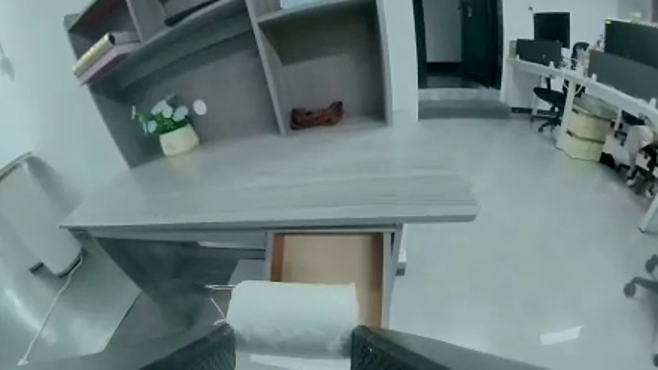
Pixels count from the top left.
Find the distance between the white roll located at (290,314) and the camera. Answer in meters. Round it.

0.09m

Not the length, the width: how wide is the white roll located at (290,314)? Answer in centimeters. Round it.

3cm

